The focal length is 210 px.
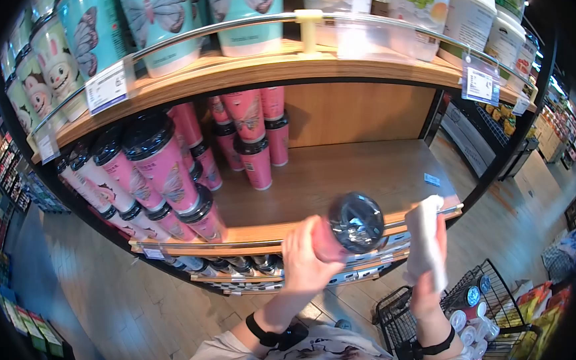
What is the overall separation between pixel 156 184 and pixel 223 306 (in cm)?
146.5

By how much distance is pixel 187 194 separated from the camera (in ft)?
1.08

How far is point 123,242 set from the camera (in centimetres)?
46.9

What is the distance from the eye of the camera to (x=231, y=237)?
50.5cm

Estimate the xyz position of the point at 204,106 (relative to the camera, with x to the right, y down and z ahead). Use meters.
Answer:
(-0.257, -0.225, 0.563)

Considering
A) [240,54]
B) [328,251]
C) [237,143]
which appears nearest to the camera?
[240,54]

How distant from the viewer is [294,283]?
0.29 meters

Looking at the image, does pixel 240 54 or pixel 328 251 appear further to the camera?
pixel 328 251

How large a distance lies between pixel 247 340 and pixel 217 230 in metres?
0.26

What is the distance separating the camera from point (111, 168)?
9.37 inches

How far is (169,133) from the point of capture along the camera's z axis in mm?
239

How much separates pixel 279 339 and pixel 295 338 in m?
0.03

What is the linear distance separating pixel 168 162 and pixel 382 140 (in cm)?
70.6

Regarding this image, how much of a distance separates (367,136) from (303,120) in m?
0.25

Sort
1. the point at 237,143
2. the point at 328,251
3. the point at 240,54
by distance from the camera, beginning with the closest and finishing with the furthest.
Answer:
the point at 240,54, the point at 328,251, the point at 237,143

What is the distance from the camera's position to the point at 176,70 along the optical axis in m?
0.16

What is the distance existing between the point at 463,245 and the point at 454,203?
203.0 cm

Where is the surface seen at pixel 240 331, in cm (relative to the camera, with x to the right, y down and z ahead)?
(-8.5, 27.5, 28.9)

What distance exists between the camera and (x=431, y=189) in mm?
561

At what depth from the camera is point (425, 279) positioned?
0.18 m

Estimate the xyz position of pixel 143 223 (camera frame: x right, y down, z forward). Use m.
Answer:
(-0.357, 0.108, 0.405)

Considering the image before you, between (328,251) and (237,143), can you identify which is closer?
(328,251)
